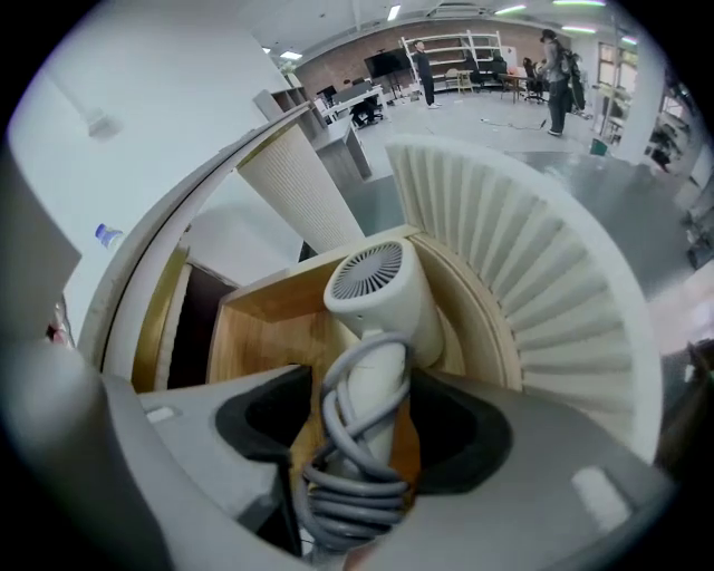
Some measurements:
[request] Camera-to-spot at (321, 268) range, in cm? Tell me briefly.
[reply] The spot at (321, 268) is at a depth of 16cm.
[request] Compute the depth difference, the spot at (367, 213) minus the spot at (468, 207). Give it in cm. Answer in a sentence.
[reply] The camera's distance to the spot at (367, 213) is greater than its distance to the spot at (468, 207) by 117cm.
[request] How far back from the lens is the spot at (356, 318), in cm? Answer in a sentence.
[reply] Seen from the camera, the spot at (356, 318) lies at a depth of 9cm.
[request] From the camera's point of view, is the spot at (422, 245) more than 5.3cm away? True or false?
[reply] True
[request] Estimate how far the spot at (356, 318) lies from the spot at (341, 134) in the physical scene. Give it in cm. Tell me briefly.
[reply] Straight-line distance, the spot at (341, 134) to the spot at (356, 318): 161cm.
[request] I need to know which of the spot at (327, 243) and the spot at (341, 134) is farther from the camera. Answer in a sentence.
[reply] In terms of distance to the camera, between the spot at (327, 243) and the spot at (341, 134) the larger belongs to the spot at (341, 134).
